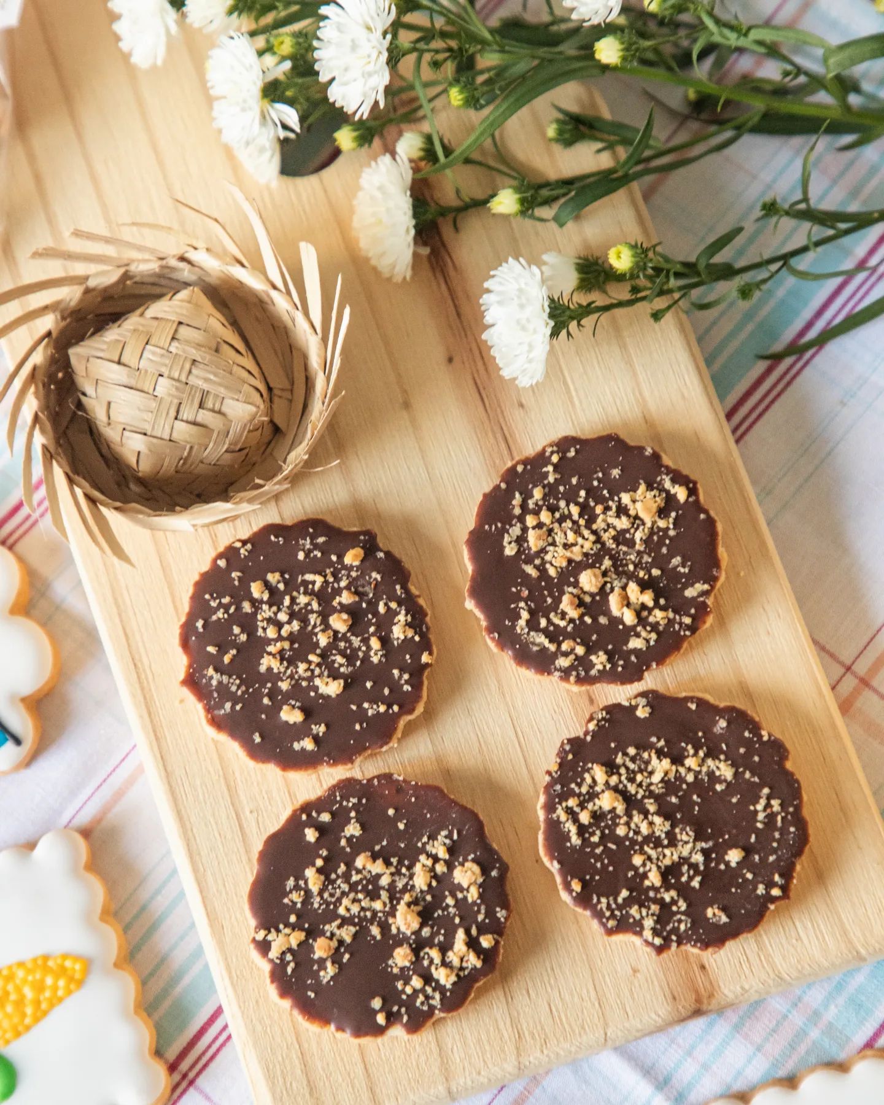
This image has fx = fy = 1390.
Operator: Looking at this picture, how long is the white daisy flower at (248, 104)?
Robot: 0.034 m
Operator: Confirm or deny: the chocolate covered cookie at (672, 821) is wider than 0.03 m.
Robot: Yes
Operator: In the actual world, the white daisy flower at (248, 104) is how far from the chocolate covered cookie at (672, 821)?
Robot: 0.196 m
